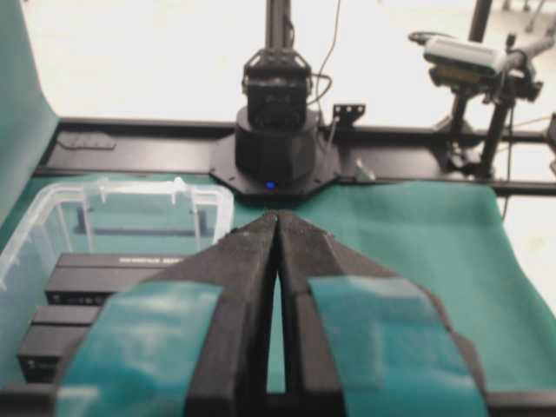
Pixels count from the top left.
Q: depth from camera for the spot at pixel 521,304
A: 0.3 feet
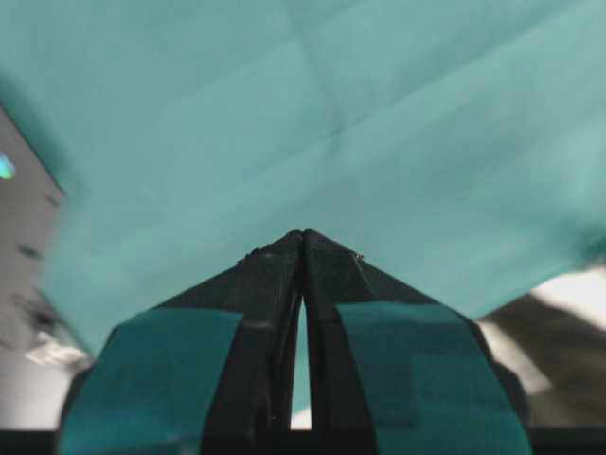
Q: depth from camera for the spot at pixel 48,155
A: 1.3 feet
